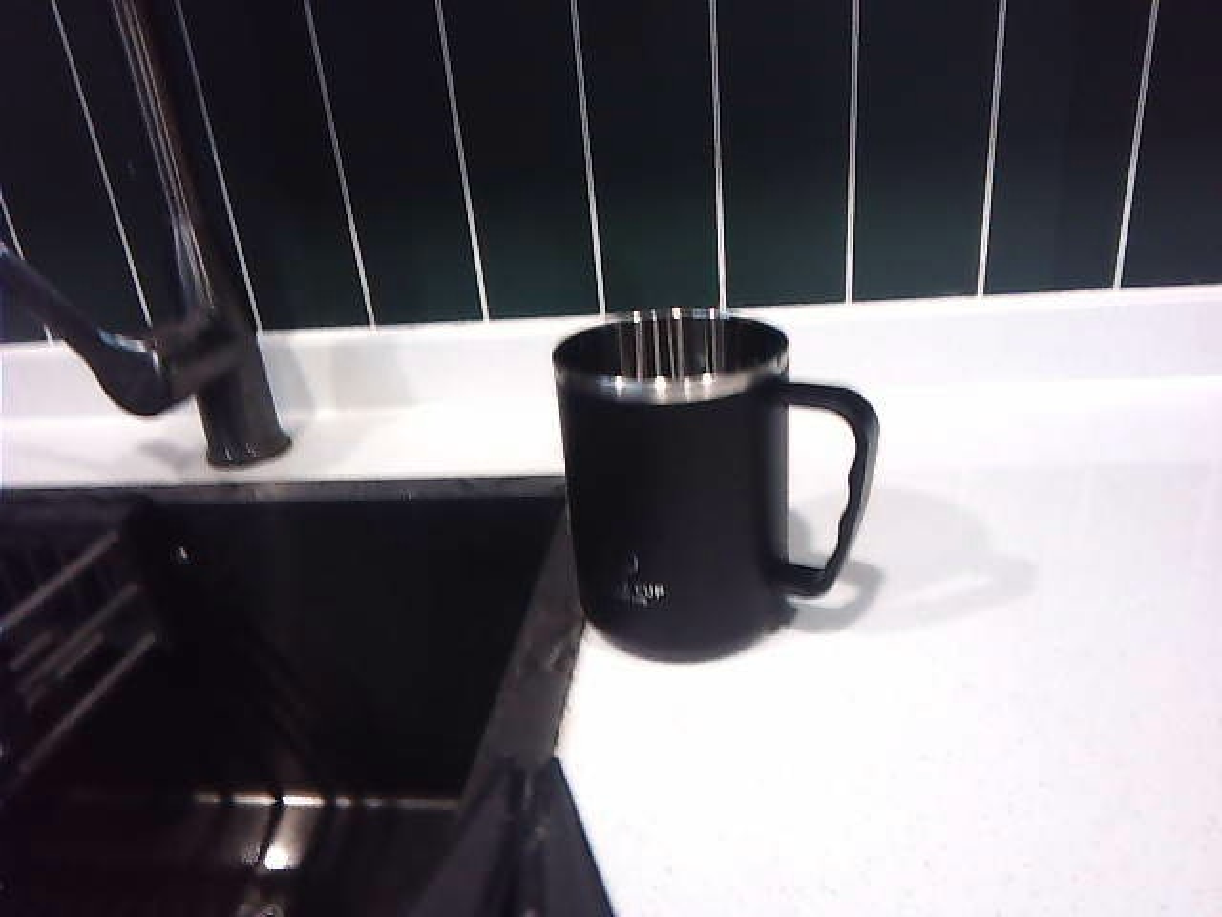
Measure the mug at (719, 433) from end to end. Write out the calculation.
Actual span ~ 13.1 cm
Edge pixels: (707, 311), (741, 645)
Span in pixels = sqrt((741 - 707)**2 + (645 - 311)**2) = 336 px
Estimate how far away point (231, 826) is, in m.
0.529
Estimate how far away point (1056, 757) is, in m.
0.265
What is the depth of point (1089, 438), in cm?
46.4
